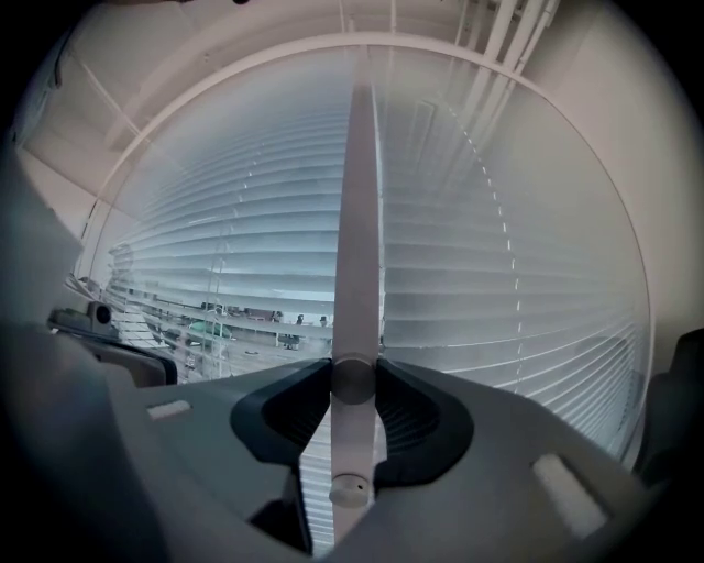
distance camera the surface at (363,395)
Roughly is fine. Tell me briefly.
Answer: About 96 mm.
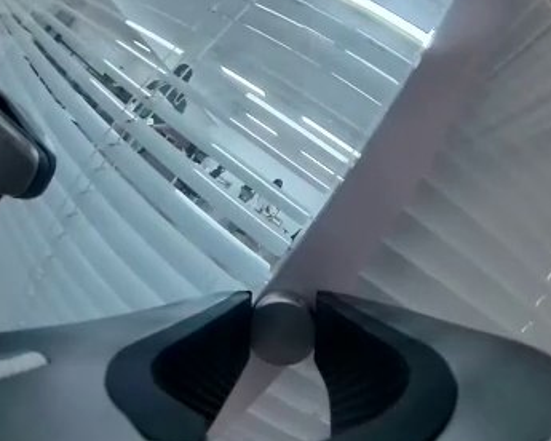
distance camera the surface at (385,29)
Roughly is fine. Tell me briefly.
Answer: About 146 mm.
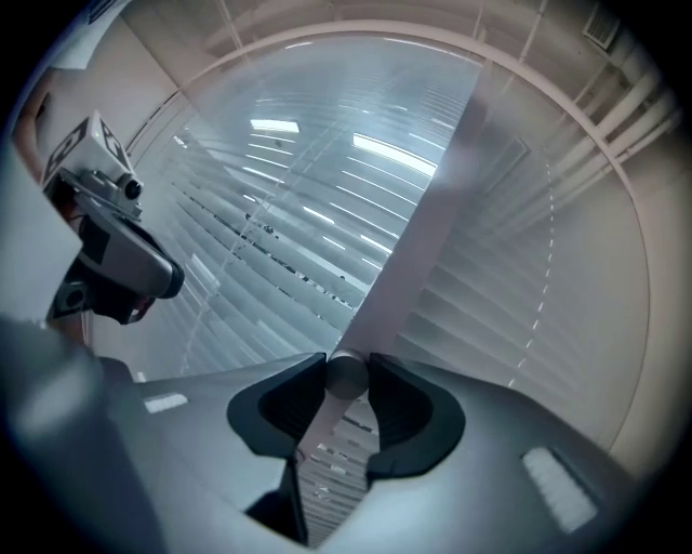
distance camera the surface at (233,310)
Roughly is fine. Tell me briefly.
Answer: About 167 mm.
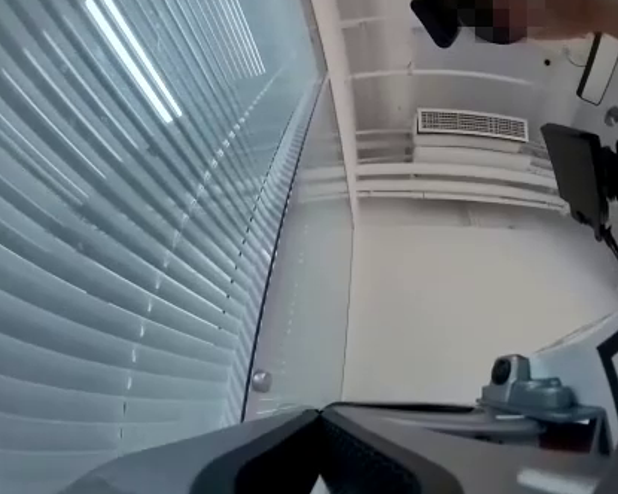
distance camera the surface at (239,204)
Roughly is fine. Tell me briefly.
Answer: About 330 mm.
